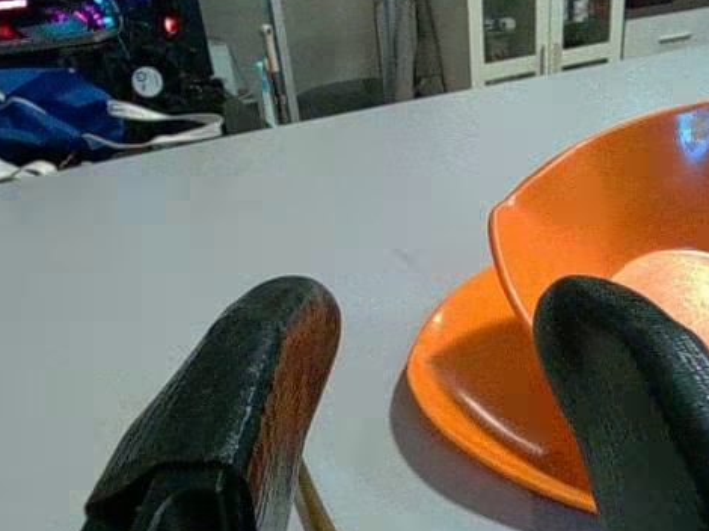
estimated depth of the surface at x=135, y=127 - 0.881 meters
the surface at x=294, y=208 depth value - 0.528 meters
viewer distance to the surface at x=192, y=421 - 0.064 meters
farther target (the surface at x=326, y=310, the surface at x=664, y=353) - The surface at x=326, y=310
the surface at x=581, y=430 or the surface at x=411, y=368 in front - The surface at x=581, y=430
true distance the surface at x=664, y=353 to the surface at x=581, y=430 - 0.028 meters
